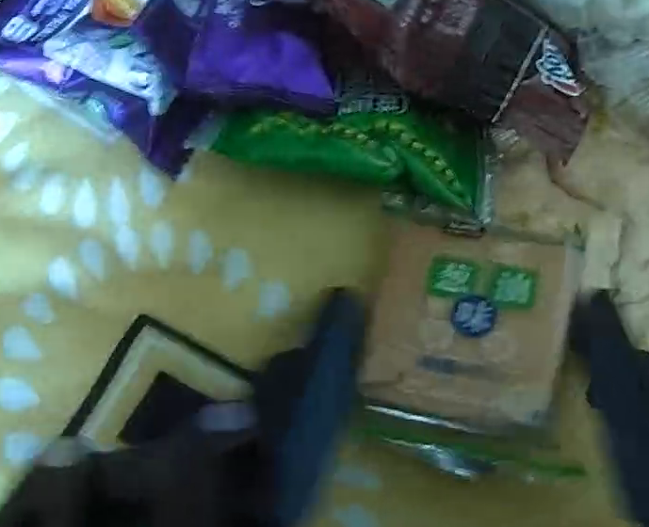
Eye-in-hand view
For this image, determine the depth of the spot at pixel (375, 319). roughly 113 mm
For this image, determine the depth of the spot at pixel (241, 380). roughly 114 mm
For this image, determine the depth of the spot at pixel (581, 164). roughly 130 mm
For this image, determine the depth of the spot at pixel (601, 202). roughly 124 mm
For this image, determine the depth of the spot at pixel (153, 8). roughly 127 mm
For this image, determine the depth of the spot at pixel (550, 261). roughly 106 mm
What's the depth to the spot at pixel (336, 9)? roughly 122 mm
